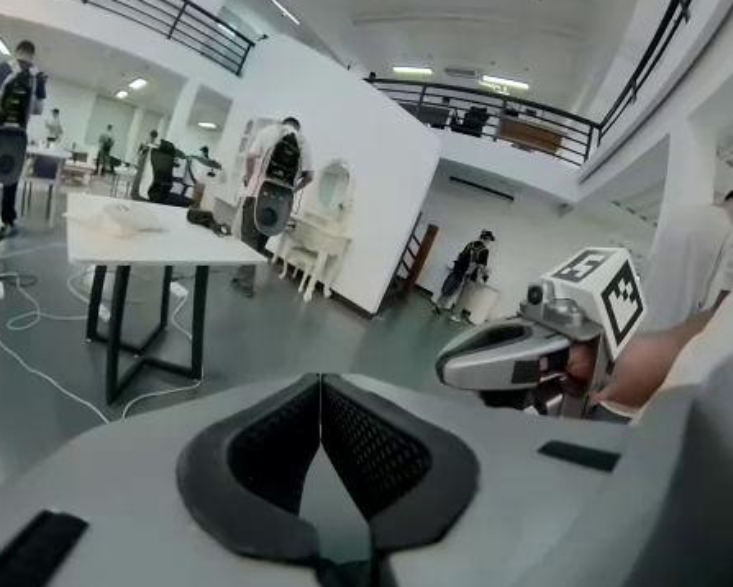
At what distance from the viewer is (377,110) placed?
246.1 cm

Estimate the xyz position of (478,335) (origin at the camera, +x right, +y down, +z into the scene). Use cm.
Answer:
(10.5, 4.1, 23.3)

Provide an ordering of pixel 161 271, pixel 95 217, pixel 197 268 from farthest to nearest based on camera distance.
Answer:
pixel 161 271
pixel 197 268
pixel 95 217

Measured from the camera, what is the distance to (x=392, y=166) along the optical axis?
2.526m

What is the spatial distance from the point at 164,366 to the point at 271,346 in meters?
0.755

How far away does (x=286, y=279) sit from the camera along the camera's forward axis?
2.906 metres

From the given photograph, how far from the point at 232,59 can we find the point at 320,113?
105.74 inches

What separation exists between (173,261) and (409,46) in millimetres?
8454

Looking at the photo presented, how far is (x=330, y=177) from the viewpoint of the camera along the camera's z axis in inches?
110.17

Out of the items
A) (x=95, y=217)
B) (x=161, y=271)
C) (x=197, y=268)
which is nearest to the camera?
(x=95, y=217)

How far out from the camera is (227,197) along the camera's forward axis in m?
2.750

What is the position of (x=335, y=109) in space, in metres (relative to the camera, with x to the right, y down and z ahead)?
(-0.323, -2.375, 2.646)

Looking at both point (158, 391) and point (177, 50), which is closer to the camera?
point (158, 391)

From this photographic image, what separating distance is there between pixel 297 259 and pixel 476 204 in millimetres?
3573

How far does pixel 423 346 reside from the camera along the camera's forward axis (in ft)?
9.121

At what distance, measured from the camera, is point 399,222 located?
259.9cm

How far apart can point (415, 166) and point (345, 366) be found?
82.43 inches

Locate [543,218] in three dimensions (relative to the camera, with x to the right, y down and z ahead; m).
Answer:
(3.210, -1.203, 3.969)

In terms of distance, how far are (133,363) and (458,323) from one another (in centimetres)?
421.8

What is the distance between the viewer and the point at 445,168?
14.742 feet

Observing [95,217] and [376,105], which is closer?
[95,217]

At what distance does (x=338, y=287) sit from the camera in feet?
9.707

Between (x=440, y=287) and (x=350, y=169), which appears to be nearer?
(x=350, y=169)
